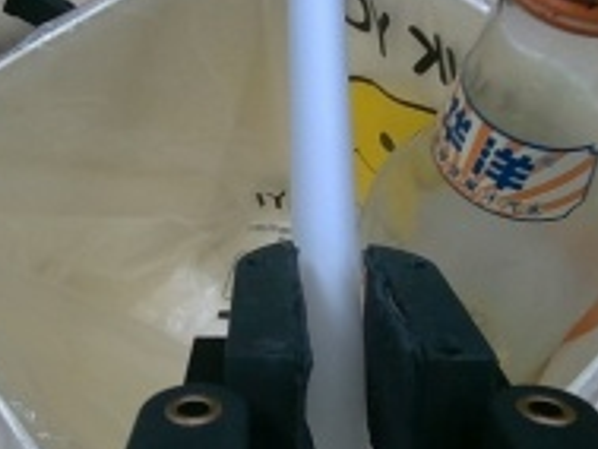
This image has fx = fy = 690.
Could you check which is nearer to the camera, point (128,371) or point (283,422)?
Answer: Pretty sure it's point (283,422).
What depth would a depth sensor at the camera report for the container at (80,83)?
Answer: Approximately 20.3 cm.
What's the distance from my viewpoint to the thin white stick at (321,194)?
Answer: Close to 11.2 cm.
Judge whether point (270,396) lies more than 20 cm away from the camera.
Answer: Nope.
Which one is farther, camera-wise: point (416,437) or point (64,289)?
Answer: The more distant is point (64,289).
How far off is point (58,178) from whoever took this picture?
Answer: The camera is 21.4 cm from point (58,178).
